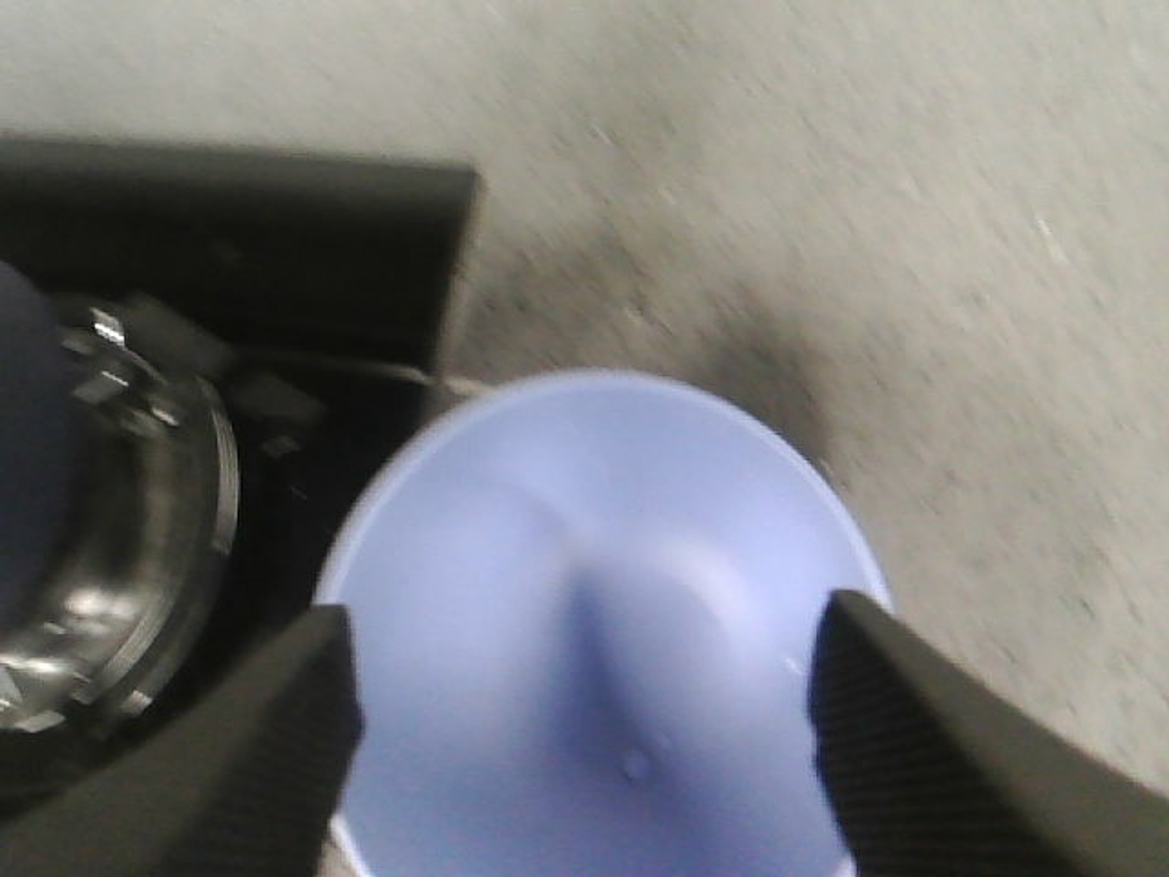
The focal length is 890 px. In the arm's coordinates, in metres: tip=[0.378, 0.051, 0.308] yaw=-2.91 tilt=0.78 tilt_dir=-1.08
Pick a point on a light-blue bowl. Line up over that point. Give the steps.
Light-blue bowl: pixel (587, 576)
Spot straight below the gripper: (735, 728)
Offset right in the image: about -0.042 m
Offset up in the image: about 0.048 m
Image right, in the arm's axes = (cos(yaw), sin(yaw)) = (cos(-2.91), sin(-2.91)) = (-0.973, -0.230)
Image up, in the arm's axes = (-sin(yaw), cos(yaw)) = (0.230, -0.973)
Move = offset right * image right + offset up * image up = -0.042 * (-0.973, -0.230) + 0.048 * (0.230, -0.973) = (0.052, -0.037) m
New position = tip + move = (0.378, 0.051) + (0.052, -0.037) = (0.430, 0.014) m
Distance to move = sqrt(0.052^2 + (-0.037)^2) = 0.064 m
Lined up before the move (within 0.02 m)? 0.064 >= 0.02, so no
